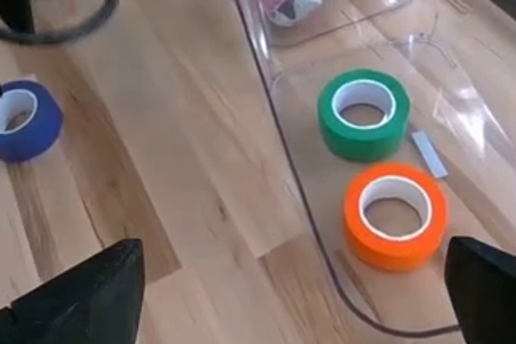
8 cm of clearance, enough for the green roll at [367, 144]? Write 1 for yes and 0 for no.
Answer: 1
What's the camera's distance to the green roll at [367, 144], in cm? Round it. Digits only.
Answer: 34
